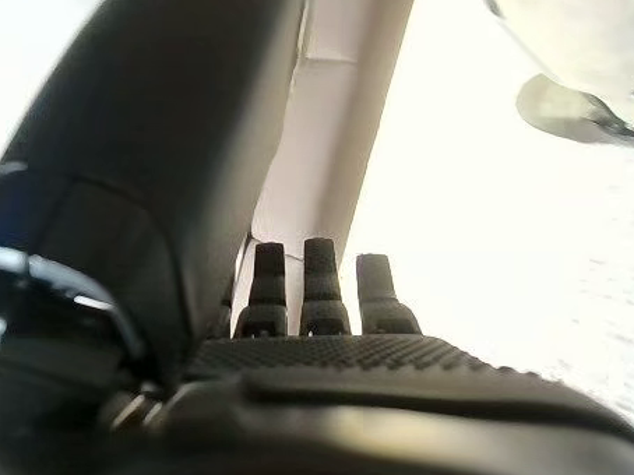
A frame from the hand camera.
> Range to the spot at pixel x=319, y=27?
46.0cm
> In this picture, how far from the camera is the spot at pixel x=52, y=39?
40.2cm
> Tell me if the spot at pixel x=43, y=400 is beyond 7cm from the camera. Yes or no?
no
